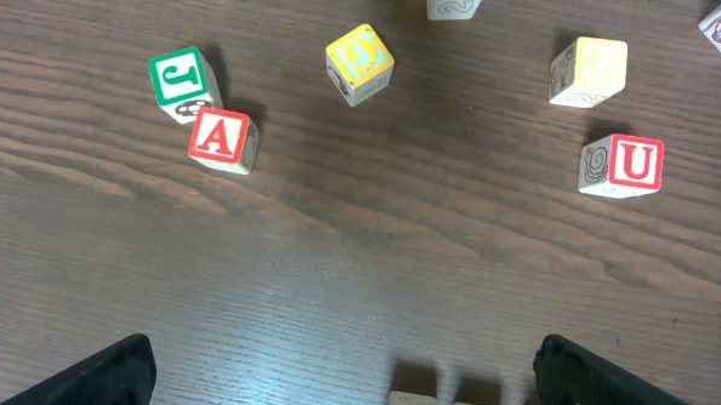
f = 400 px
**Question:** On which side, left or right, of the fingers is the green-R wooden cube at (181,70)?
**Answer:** Left

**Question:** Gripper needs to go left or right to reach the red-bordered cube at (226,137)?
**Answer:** Left

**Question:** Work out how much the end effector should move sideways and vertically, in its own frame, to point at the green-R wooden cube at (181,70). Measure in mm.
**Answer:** Left 92 mm; up 50 mm

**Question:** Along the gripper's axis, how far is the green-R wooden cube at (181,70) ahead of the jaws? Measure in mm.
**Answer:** Around 170 mm

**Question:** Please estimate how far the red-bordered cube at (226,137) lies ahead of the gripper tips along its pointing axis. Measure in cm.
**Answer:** Around 14.9 cm

